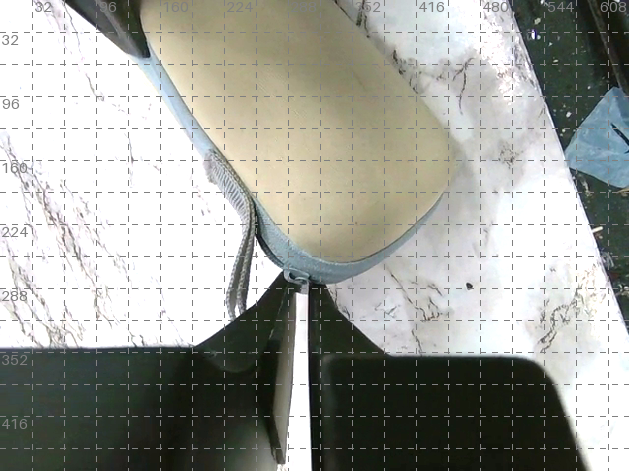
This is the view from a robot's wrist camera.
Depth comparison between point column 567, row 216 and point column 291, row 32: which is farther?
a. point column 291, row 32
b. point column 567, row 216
b
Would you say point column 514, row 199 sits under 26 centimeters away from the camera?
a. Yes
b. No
a
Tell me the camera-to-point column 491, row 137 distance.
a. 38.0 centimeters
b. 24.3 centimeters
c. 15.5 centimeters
c
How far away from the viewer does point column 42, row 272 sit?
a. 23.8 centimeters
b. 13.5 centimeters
a
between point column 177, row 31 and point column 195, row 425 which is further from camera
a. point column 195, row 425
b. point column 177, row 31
b
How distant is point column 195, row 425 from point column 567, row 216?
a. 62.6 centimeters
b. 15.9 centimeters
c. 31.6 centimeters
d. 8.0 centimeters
b
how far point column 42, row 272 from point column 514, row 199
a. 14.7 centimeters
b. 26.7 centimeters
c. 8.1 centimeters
b
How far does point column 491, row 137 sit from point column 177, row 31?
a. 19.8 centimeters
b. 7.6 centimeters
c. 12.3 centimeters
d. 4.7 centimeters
c
